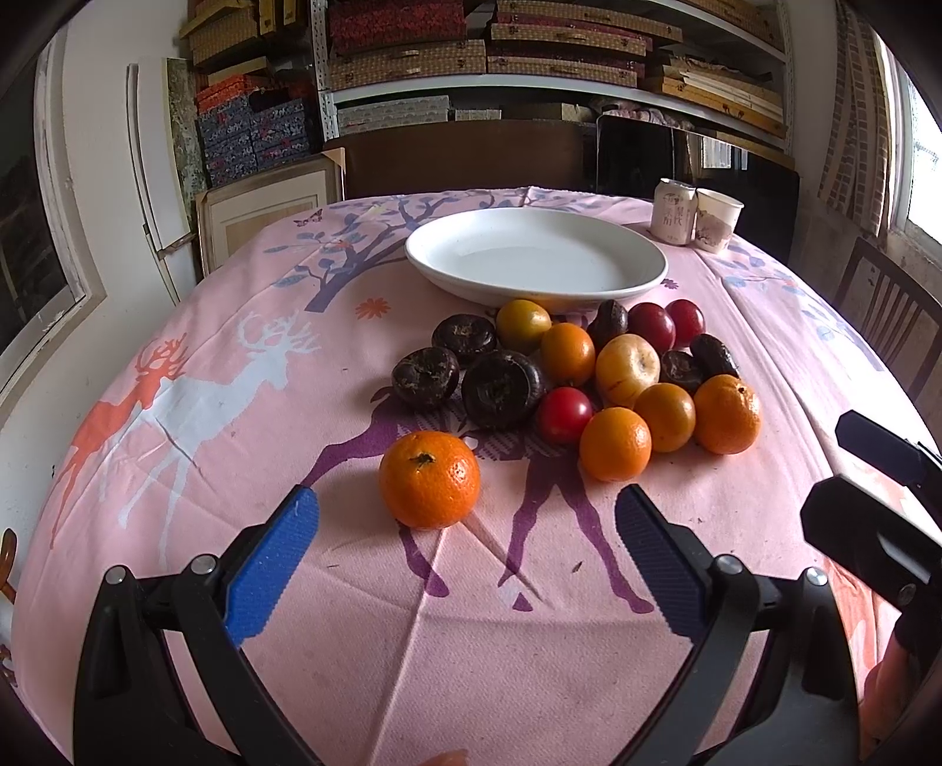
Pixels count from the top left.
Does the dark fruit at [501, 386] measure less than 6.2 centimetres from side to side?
yes
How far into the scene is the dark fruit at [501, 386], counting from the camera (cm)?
19.2 centimetres
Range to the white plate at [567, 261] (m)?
0.351 metres
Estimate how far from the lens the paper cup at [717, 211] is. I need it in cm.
36.1 centimetres
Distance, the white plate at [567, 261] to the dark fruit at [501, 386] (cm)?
22.3 centimetres
